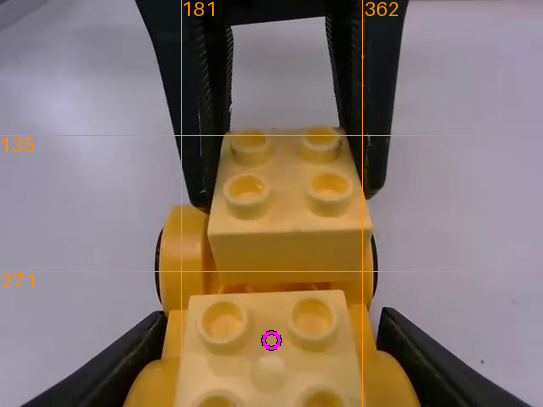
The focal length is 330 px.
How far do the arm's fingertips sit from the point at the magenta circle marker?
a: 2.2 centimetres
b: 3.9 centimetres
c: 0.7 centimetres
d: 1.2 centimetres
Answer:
b
